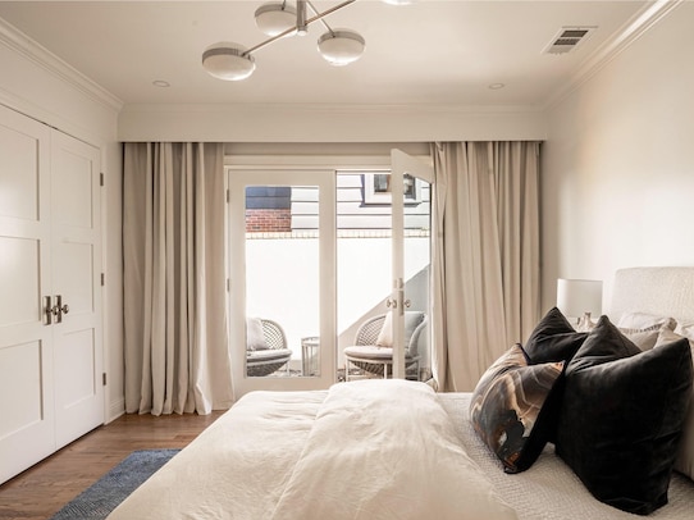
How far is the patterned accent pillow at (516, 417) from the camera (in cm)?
145.9
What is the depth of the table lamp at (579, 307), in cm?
291.0
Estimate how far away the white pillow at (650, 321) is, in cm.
211.1
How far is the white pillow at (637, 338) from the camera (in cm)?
164.4
